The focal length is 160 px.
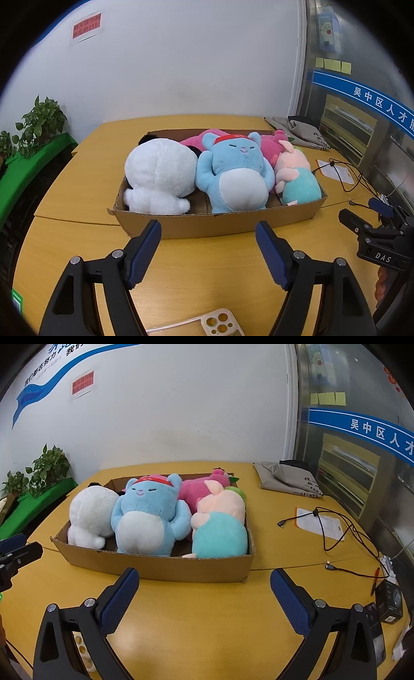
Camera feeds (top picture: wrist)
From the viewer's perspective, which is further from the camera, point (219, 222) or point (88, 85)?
point (88, 85)

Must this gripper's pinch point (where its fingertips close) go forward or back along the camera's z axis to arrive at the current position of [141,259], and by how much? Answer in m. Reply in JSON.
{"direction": "back", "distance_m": 0.053}

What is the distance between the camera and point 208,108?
0.946 metres

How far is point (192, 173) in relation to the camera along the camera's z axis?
32.4 centimetres

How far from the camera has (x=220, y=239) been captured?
1.015ft

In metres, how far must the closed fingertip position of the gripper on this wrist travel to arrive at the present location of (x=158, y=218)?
0.144

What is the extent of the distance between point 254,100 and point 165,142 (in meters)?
0.864

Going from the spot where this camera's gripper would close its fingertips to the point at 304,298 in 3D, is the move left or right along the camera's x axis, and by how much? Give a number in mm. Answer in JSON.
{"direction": "right", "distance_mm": 42}

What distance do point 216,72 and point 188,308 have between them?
1.042 meters

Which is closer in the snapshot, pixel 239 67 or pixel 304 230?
pixel 304 230

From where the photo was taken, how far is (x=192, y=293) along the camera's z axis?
220mm

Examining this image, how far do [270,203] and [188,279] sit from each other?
0.265 meters

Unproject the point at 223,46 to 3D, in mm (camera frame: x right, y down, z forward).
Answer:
(93, -776, 688)

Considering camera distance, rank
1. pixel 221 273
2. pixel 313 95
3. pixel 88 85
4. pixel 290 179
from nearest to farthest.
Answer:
pixel 221 273, pixel 290 179, pixel 88 85, pixel 313 95

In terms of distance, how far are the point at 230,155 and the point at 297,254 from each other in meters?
0.251

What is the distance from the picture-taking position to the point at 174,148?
30.9cm

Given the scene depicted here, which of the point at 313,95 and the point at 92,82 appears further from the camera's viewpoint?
the point at 313,95

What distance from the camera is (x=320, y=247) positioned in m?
0.280

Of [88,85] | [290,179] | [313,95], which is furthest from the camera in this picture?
[313,95]

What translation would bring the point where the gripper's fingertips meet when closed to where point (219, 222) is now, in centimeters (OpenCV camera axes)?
(2.1, 4.0, 14.3)

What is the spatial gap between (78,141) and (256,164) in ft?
4.197

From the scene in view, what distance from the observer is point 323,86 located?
0.714 m

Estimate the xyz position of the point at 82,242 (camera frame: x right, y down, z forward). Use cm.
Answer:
(-28.8, 14.4, 26.2)

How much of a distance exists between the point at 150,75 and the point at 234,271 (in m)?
1.002

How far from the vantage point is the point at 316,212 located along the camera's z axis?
32.9cm

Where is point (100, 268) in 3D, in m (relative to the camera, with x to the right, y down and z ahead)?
(-0.057, 0.048, 0.062)

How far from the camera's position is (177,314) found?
188 millimetres
